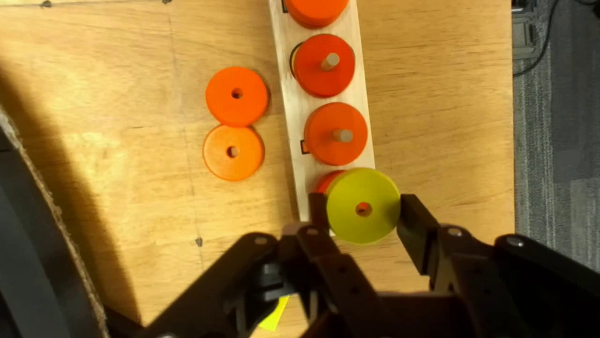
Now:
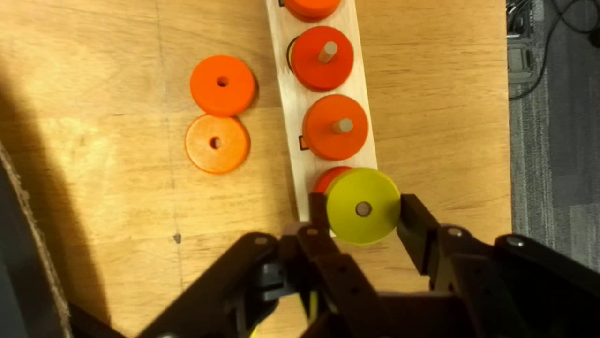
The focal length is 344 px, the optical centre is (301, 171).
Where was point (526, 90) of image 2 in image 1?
[528, 66]
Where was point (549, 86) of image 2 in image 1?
[552, 61]
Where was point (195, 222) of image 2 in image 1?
[215, 226]
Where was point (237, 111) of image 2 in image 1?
[252, 121]
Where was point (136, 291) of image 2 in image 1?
[163, 291]
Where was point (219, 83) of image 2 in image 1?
[234, 95]
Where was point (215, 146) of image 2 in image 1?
[232, 155]
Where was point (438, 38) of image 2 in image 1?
[445, 40]
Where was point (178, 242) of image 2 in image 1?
[200, 245]
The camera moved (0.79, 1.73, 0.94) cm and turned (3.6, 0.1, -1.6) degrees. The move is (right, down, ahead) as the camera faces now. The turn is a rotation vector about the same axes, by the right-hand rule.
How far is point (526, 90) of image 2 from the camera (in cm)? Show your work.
Match in image 1: (528, 66)
Lens distortion: small
Without the rotation = (528, 66) rotated by (-3.6, -0.1, 1.6) degrees = (526, 96)
Shift in y = 96 − 90 = 6 px, too small to triangulate
Depth by eye ≈ 121.3 cm
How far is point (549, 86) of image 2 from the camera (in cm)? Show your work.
Match in image 1: (552, 61)
Lens distortion: small
Without the rotation = (552, 61) rotated by (-3.6, -0.1, 1.6) degrees = (549, 91)
Shift in y = 91 − 86 = 5 px, too small to triangulate
Depth by eye ≈ 122.4 cm
